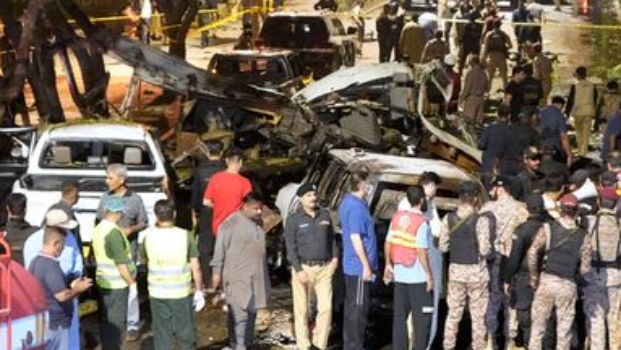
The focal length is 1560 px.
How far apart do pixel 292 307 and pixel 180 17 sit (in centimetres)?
2124

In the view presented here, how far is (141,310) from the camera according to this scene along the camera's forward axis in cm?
1726

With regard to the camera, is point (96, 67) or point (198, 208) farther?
point (96, 67)

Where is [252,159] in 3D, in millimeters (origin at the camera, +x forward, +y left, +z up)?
(22785, 843, 223)

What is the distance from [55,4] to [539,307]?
16179mm

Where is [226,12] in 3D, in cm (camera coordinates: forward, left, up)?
(5736, 306, 594)

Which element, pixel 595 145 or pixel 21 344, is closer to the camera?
pixel 21 344

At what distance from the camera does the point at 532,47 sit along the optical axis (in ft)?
98.7

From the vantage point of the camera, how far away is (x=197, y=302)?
14.8 m

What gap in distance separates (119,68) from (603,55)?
13.0 metres

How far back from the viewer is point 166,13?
38.5m

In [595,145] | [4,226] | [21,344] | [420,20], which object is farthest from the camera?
[420,20]

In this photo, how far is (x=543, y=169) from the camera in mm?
16891

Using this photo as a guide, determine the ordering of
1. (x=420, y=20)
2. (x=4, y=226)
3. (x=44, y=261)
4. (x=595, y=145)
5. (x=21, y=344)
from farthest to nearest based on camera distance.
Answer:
(x=420, y=20) → (x=595, y=145) → (x=4, y=226) → (x=44, y=261) → (x=21, y=344)

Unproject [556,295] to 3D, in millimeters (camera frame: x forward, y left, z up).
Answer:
(13956, -2219, -1090)

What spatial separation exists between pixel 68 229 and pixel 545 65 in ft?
52.4

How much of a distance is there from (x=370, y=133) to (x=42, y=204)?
5.33 meters

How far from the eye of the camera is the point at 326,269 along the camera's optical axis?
15.1 meters

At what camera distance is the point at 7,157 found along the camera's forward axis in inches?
777

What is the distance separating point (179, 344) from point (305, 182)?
3.88 m

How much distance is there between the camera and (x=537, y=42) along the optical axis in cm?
3457

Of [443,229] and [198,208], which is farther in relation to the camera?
[198,208]

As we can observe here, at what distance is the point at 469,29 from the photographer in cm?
3465
